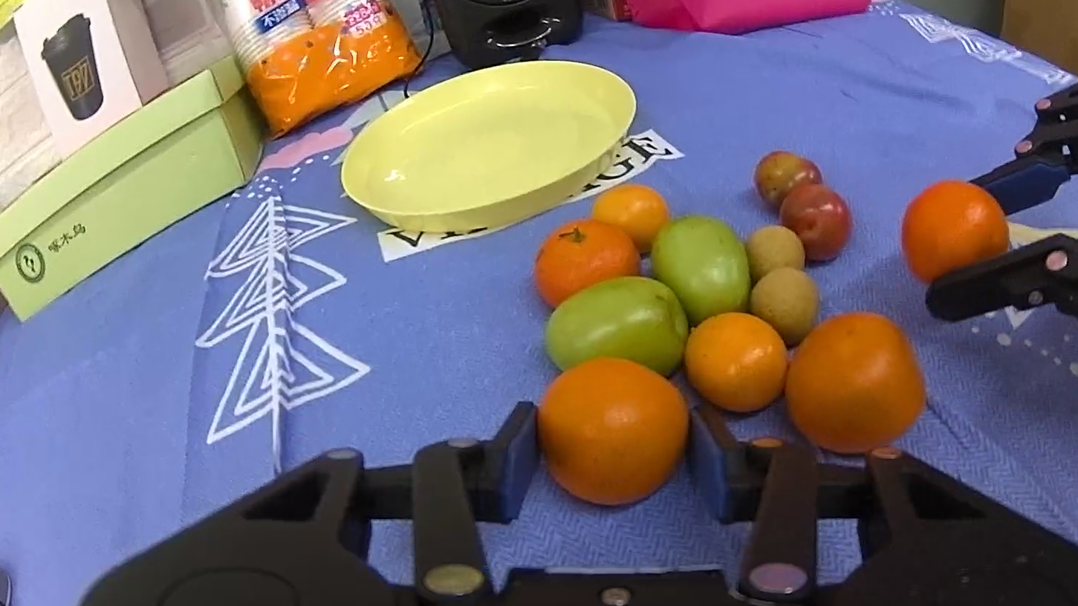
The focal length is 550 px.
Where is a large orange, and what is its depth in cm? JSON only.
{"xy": [611, 418], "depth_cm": 13.4}
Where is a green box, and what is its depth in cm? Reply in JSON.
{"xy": [190, 147], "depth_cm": 30.5}
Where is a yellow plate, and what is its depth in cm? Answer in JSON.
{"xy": [491, 147], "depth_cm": 33.0}
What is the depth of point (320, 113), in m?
0.41
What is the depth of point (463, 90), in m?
0.38
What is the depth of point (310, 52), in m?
0.38
